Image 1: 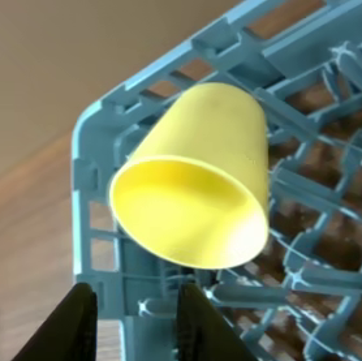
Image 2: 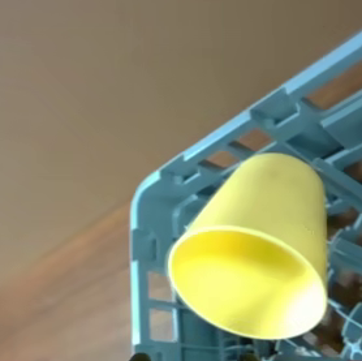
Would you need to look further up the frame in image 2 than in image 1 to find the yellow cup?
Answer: No.
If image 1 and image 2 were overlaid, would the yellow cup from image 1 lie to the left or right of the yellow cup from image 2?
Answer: Left.
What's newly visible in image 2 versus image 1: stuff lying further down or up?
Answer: Up.
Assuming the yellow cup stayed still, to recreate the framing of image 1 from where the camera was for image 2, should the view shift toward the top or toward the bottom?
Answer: Toward the bottom.
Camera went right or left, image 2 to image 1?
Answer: Right.
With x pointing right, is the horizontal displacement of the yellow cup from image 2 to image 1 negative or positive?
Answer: Negative.
